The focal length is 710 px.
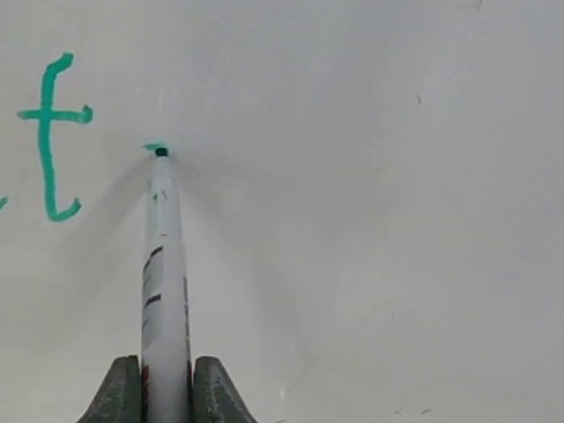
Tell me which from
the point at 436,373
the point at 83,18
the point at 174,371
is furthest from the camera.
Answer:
the point at 436,373

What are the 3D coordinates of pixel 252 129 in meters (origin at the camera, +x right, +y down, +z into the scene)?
(-0.008, -0.020, 0.180)

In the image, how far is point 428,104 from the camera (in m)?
0.180

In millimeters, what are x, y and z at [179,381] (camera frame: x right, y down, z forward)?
(-17, 29, 115)

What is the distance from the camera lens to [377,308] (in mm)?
232

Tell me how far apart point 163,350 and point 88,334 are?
0.378 ft

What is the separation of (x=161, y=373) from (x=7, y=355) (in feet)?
0.472

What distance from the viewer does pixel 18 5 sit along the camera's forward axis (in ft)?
0.500

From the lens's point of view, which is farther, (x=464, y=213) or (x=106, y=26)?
(x=464, y=213)

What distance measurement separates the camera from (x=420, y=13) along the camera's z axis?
163mm

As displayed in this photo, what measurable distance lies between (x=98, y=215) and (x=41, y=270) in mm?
31

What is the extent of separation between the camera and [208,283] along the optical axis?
0.717ft

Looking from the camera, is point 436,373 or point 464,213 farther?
point 436,373

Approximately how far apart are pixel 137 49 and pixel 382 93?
0.195ft

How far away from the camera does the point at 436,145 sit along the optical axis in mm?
188

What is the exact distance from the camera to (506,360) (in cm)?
25.7

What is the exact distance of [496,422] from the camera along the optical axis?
28.6cm
